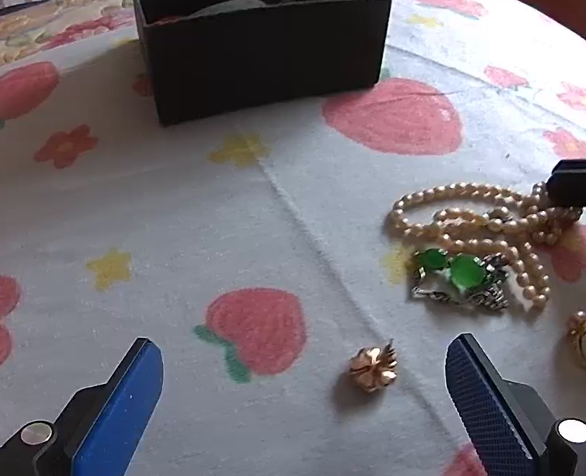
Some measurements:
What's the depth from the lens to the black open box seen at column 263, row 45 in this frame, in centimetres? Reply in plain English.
That's 19.8 cm.
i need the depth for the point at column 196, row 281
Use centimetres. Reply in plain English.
It's about 15.5 cm away.
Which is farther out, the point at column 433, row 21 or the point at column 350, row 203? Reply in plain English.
I'd go with the point at column 433, row 21.
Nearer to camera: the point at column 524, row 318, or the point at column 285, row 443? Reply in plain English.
The point at column 285, row 443 is nearer.
